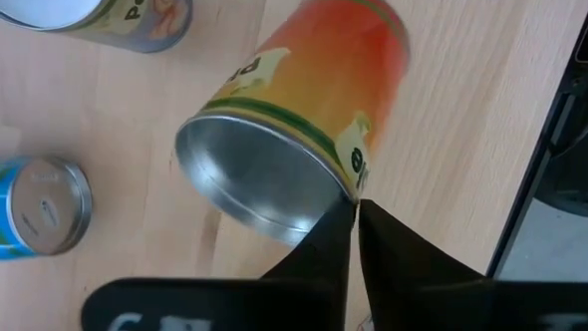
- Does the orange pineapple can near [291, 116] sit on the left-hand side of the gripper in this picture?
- Yes.
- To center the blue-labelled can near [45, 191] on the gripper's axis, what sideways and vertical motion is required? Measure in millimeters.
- 192 mm to the left / 39 mm down.
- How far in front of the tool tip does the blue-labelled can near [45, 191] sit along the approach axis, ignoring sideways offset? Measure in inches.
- 3.6 in.
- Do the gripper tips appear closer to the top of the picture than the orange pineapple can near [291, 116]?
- No.
